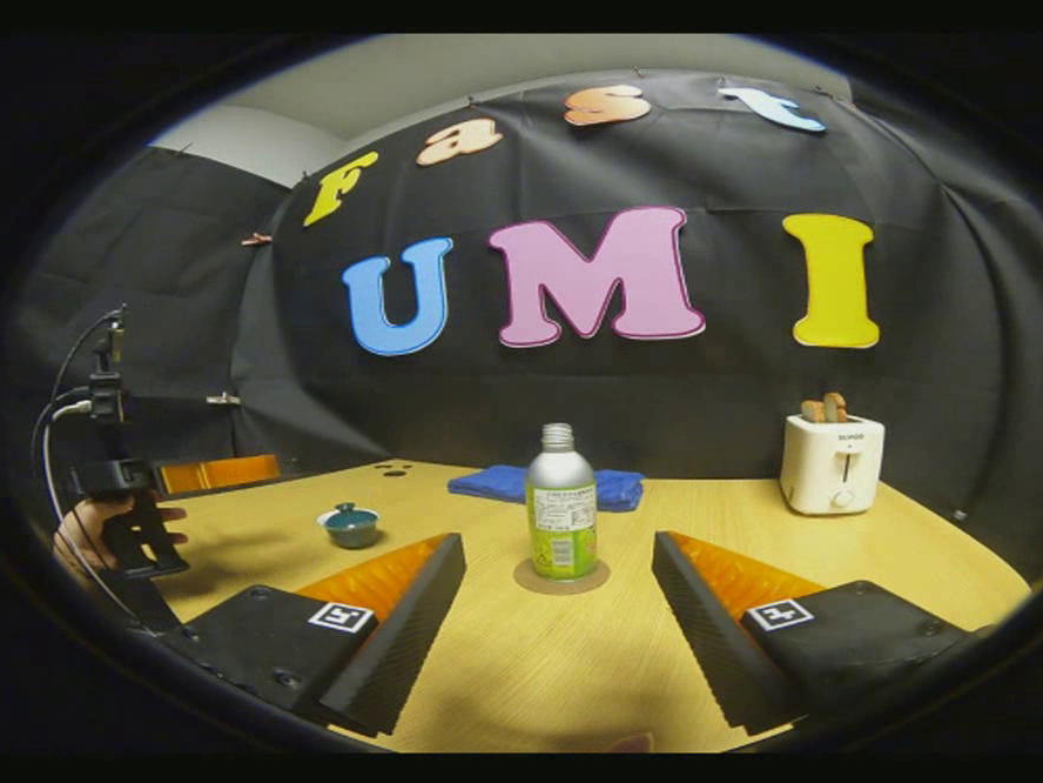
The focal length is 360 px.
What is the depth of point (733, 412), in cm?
58.0
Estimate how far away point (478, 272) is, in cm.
64.7
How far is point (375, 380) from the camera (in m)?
0.811
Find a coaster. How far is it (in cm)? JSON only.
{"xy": [547, 586], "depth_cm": 31.6}
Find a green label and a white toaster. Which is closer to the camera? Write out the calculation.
Green label: at (563, 509), depth ~ 30.8 cm
White toaster: at (834, 450), depth ~ 35.7 cm
Comparison: 30.8 < 35.7
Answer: green label
